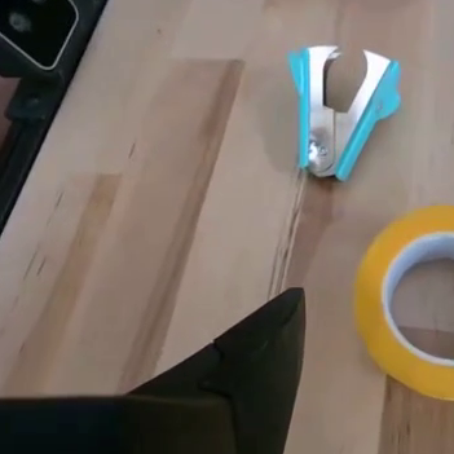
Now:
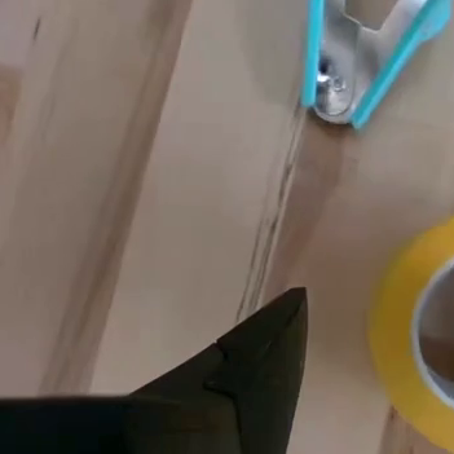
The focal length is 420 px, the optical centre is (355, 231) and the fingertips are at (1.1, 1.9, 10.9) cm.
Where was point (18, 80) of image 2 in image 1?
[118, 182]
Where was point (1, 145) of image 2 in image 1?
[102, 224]
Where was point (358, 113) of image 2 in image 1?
[338, 167]
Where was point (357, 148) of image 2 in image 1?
[344, 195]
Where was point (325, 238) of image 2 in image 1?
[324, 258]
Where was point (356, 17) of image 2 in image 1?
[331, 107]
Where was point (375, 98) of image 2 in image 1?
[350, 156]
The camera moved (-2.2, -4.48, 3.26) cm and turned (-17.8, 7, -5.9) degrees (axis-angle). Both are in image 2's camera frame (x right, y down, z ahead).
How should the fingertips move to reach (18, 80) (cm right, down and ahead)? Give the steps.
In image 1: (118, 182)
Lens distortion: small
Corrected for the turn = (118, 182) rotated by (17.8, -7, 5.9) degrees = (29, -5)
Disparity in y = -5 − 80 = -85 px
Pixels from centre = -5 − 231 = -236 px
Depth = (focal length × move down − pixels from centre × move ahead) / disparity = (420 × (-4.48) − (-236) × 3.26) / (-85) = (-1881.6 − (-769.36)) / (-85) = -1112.24 / (-85) = 13.1 cm
Right of the camera ≈ -10.7 cm
Down from the camera ≈ -4.8 cm
Offset = (right, down, depth) − fingertips = (-10.7, -4.8, 13.1) − (1.1, 1.9, 10.9) = (-11.8, -6.7, 2.2) cm
Between the fingers? no
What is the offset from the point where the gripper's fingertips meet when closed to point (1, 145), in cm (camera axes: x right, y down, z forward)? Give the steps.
In image 1: (102, 224)
Lens distortion: small
Corrected for the turn = (102, 224) rotated by (17.8, -7, 5.9) degrees = (14, 47)
Disparity in y = 47 − 145 = -98 px
Pixels from centre = 47 − 231 = -184 px
Depth = (focal length × move down − pixels from centre × move ahead) / disparity = (420 × (-4.48) − (-184) × 3.26) / (-98) = (-1881.6 − (-599.84)) / (-98) = -1281.76 / (-98) = 13.1 cm
Right of the camera ≈ -11.2 cm
Down from the camera ≈ -2.7 cm
Offset = (right, down, depth) − fingertips = (-11.2, -2.7, 13.1) − (1.1, 1.9, 10.9) = (-12.3, -4.6, 2.2) cm
Between the fingers? no
